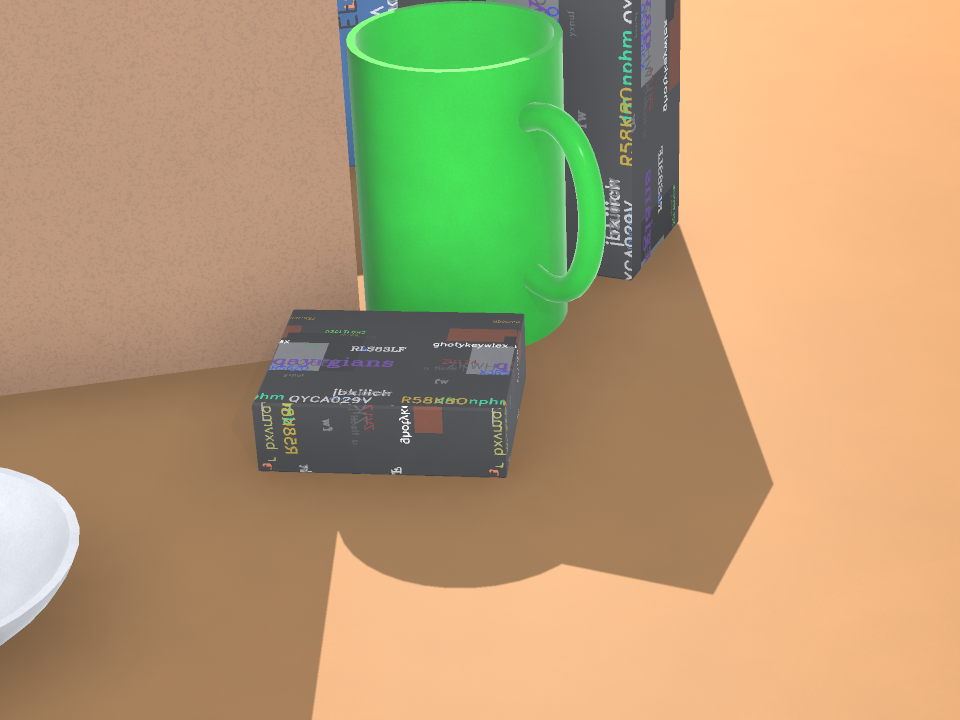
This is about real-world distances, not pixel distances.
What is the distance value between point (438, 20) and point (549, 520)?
222 millimetres

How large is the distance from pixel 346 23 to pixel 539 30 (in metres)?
0.16

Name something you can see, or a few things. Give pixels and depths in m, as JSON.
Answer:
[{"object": "box", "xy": [392, 393], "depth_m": 0.675}]

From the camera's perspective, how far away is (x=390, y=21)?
762 millimetres

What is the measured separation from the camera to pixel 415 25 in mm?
769

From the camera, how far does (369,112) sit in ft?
2.38

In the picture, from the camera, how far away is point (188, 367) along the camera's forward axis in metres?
0.75

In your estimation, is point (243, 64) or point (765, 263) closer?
point (243, 64)

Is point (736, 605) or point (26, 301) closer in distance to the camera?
point (736, 605)

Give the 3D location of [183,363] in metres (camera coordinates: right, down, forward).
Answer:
(-0.112, 0.001, 0.751)

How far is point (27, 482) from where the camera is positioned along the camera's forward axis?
0.64m

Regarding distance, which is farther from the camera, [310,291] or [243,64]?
[310,291]

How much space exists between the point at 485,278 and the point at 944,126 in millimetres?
305

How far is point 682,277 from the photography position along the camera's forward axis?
2.648 feet

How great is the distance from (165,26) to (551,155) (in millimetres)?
149

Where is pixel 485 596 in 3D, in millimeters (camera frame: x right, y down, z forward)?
(2, 73, 615)

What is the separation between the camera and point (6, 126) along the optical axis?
69.4cm

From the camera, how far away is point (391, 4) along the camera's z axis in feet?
2.92
